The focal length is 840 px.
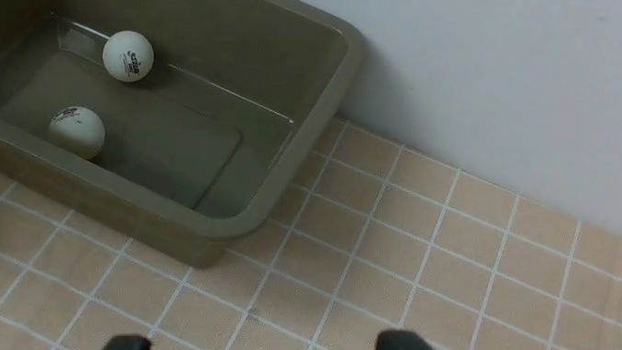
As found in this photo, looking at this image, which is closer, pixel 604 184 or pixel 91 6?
pixel 604 184

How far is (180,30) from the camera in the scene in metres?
0.668

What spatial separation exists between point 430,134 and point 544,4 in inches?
5.90

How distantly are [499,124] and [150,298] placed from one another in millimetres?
287

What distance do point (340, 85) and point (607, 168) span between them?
206 mm

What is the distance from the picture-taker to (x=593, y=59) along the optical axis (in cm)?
56.9

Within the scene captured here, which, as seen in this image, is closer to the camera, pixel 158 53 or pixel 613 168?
pixel 613 168

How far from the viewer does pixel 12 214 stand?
1.849 feet

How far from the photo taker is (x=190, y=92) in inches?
26.44

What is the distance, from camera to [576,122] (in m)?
0.609

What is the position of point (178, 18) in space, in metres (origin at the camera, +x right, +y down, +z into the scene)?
(-0.105, -0.125, 0.661)

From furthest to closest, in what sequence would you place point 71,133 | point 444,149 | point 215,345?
1. point 444,149
2. point 71,133
3. point 215,345

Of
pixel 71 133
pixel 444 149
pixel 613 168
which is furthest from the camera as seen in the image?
pixel 444 149

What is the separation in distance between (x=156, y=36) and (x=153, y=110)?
69 millimetres

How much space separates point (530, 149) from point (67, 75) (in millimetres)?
362

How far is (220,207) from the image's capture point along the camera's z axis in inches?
23.75

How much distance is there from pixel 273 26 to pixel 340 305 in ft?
0.707

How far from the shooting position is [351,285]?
0.582 metres

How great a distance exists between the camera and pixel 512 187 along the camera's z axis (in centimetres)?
67.3

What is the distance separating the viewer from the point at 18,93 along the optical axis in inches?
25.04

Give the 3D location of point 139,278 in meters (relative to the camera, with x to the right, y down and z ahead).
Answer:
(-0.114, 0.069, 0.551)

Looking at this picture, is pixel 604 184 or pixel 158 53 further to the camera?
pixel 158 53

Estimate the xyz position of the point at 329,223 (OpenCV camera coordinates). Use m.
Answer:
(0.014, 0.035, 0.614)
